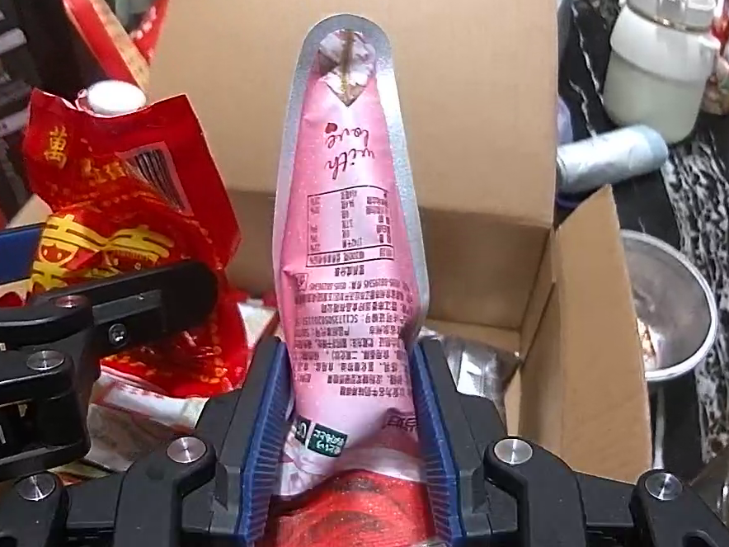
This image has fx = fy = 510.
- If the arm must approach the white kettle from the side without crossing over the tall pink snack pouch in the image, should it come from the left or right?
= right
- From the camera's viewpoint, should the white kettle be moved right or left to close the sideways gap to the tall pink snack pouch?
= left
- Would the tall pink snack pouch need a longer hook than the white kettle to pull it in to the camera?
= no
- Moving straight at a fixed speed, which of the white kettle or the tall pink snack pouch would take the camera fewer seconds to touch?
= the tall pink snack pouch
